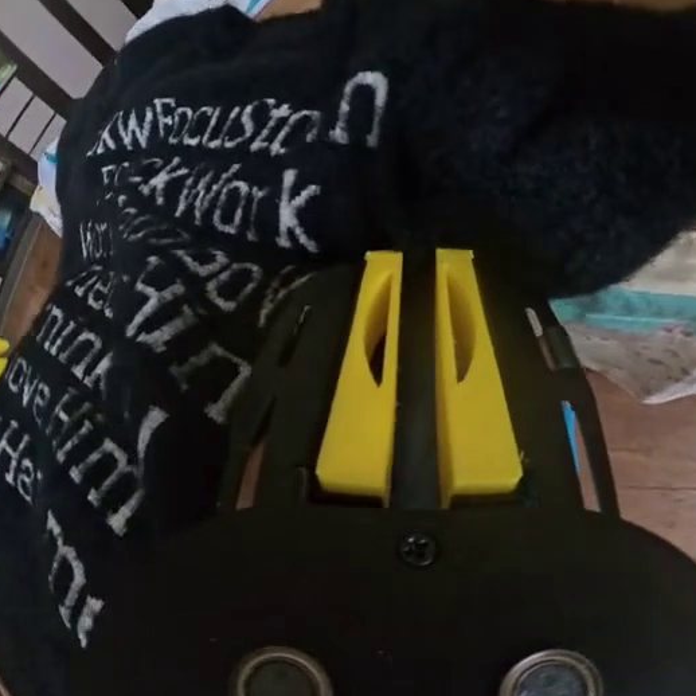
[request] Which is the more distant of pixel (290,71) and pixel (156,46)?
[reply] pixel (156,46)
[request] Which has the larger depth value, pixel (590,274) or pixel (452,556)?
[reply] pixel (590,274)
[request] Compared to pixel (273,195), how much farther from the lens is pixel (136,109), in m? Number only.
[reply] 0.102
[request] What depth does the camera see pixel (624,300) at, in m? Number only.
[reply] 0.175
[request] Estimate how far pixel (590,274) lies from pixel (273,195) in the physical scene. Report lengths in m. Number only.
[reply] 0.209
